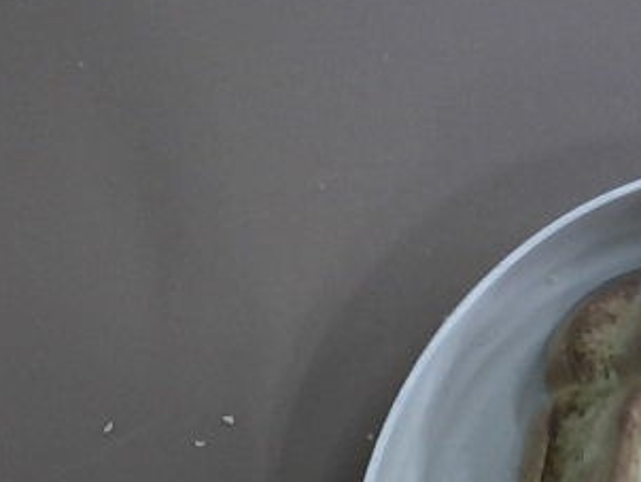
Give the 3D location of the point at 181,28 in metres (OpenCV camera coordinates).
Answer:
(-0.033, -0.050, 0.244)

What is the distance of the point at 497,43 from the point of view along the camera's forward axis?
25.4 cm

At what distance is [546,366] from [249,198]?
0.273 ft

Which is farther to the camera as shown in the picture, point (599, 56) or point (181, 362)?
point (599, 56)

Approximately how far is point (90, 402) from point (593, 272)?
12.6cm

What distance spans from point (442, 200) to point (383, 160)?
0.059 ft

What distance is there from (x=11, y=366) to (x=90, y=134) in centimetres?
5.7

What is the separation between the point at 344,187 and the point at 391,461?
69mm

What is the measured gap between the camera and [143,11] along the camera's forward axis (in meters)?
0.243

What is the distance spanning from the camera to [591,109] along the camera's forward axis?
0.256m

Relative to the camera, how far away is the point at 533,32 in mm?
256

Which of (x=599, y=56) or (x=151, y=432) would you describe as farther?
(x=599, y=56)

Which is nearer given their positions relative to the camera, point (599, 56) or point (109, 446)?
point (109, 446)

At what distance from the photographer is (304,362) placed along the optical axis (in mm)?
241

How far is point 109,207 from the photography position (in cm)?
23.8

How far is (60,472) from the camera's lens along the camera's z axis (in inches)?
9.11

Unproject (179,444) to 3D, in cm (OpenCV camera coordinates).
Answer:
(-3.4, 4.9, 23.5)

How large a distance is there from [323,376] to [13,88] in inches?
3.91

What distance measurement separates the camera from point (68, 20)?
0.790 feet

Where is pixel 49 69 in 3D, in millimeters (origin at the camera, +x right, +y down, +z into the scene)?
(-63, -40, 239)

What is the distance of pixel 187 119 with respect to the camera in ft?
0.795
